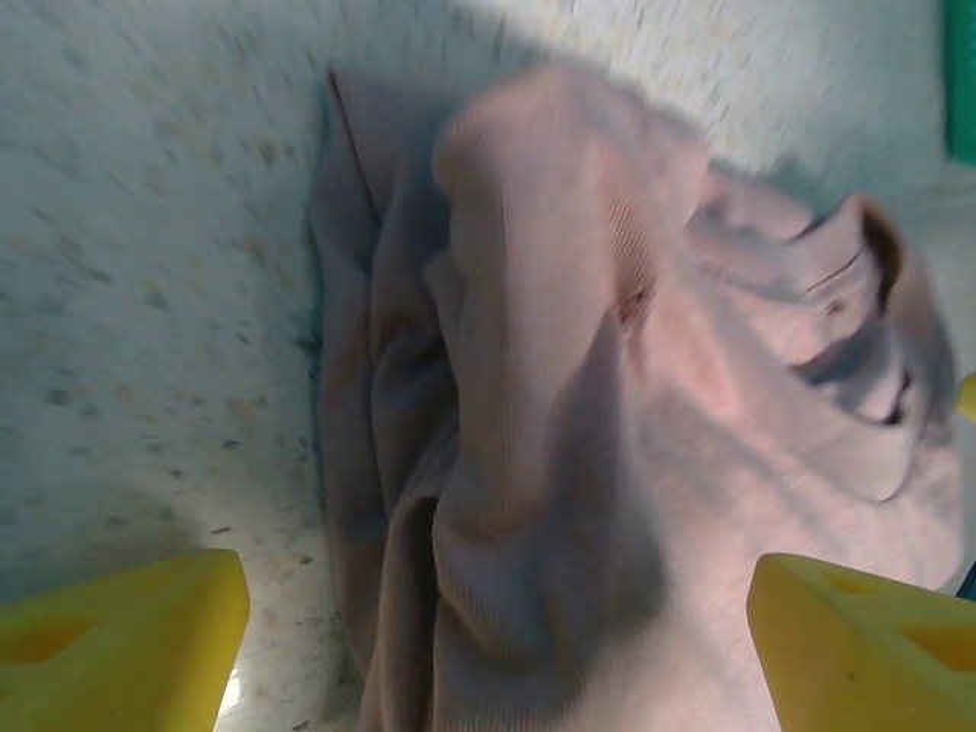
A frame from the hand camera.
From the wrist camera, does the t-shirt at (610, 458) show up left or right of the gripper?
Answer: That's right.
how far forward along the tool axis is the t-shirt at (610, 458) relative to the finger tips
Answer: Something like 11 millimetres.
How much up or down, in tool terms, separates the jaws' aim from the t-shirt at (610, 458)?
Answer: 16 millimetres up.
